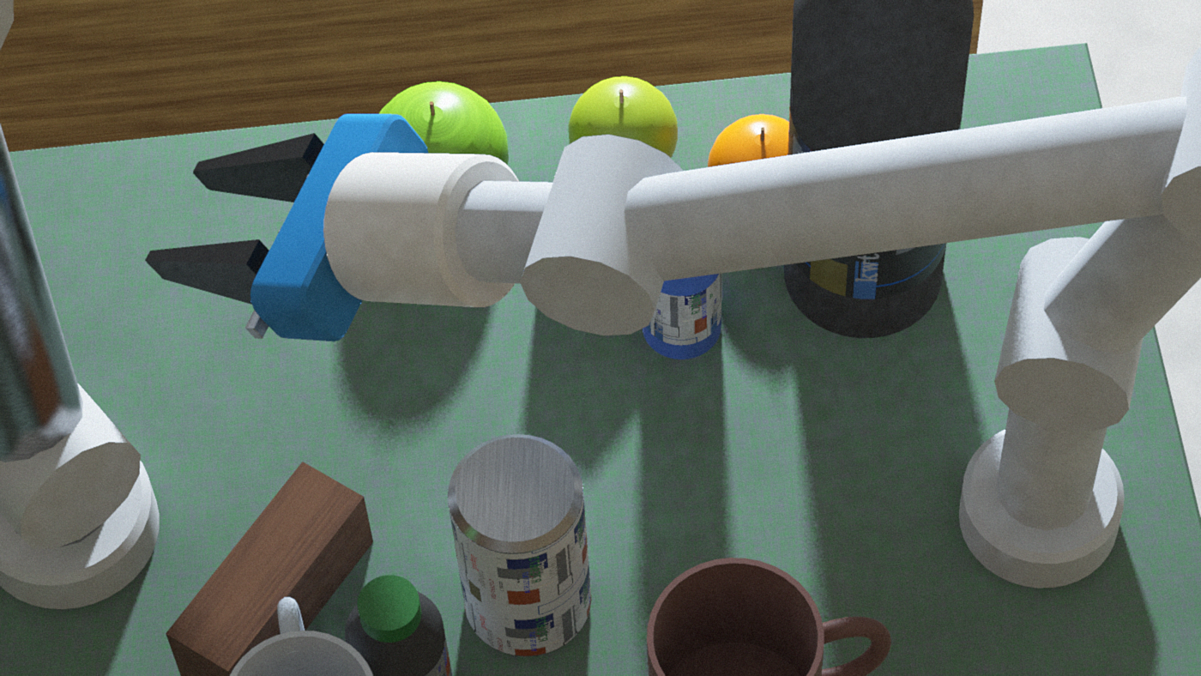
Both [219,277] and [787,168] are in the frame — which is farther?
[219,277]

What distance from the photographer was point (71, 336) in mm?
1632

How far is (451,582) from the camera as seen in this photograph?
5.066 feet

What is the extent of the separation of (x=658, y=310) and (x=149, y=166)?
322 mm

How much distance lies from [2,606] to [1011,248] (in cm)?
58.3

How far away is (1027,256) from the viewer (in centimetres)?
140.5

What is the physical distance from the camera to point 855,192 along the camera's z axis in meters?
1.28

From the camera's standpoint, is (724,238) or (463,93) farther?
(463,93)

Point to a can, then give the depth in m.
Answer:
[521, 544], 1.418 m

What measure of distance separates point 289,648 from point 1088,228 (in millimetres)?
521

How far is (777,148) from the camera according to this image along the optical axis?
1.62 meters

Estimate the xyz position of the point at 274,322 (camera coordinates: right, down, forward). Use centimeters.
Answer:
(-15.8, -0.8, 143.2)

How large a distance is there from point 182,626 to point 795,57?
1.370 feet

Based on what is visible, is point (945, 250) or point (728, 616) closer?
point (728, 616)

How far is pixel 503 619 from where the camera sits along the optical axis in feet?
4.86

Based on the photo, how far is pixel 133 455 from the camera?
1.48 m

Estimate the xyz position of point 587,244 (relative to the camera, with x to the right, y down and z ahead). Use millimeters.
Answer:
(-6, -42, 1319)

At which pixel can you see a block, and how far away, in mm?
[273, 570], 1495 mm

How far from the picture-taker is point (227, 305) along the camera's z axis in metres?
1.64
